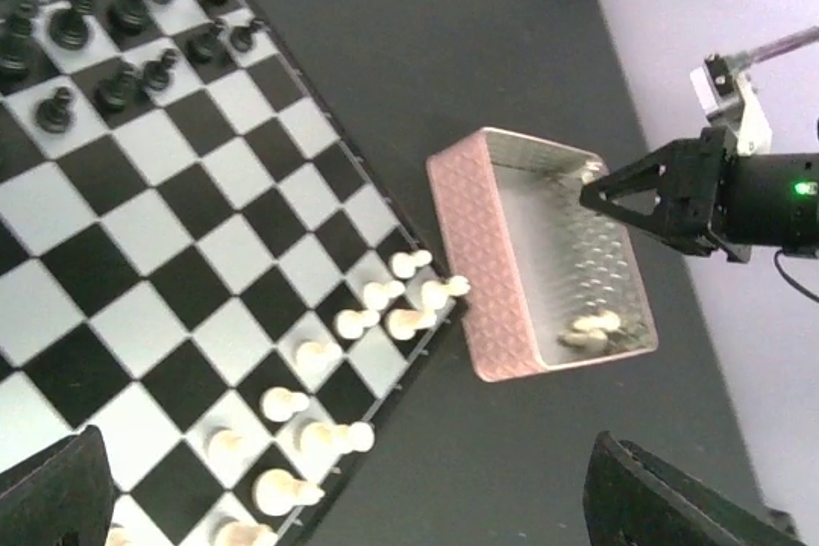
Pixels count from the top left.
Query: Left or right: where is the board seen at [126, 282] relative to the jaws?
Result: Left
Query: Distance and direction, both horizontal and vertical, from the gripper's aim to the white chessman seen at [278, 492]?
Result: Left by 0.033 m, down by 0.131 m
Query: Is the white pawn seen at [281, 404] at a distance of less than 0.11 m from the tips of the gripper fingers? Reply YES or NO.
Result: NO
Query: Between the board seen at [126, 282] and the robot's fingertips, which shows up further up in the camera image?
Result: The board seen at [126, 282]
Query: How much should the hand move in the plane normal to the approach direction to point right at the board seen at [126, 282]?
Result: Left by 0.099 m, down by 0.047 m
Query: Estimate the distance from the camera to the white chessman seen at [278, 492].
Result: 0.261 m
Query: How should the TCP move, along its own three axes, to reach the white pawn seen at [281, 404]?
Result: Left by 0.034 m, down by 0.108 m, forward by 0.151 m
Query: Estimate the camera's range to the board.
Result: 0.258 m
